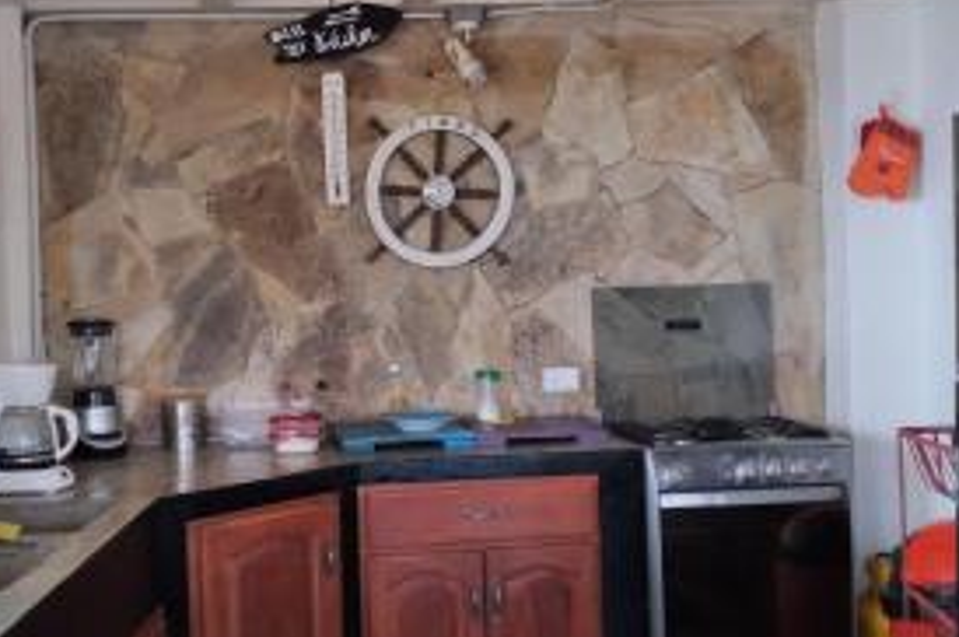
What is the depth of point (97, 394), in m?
3.31
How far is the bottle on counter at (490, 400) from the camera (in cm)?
350.6
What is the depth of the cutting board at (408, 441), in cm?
319.3
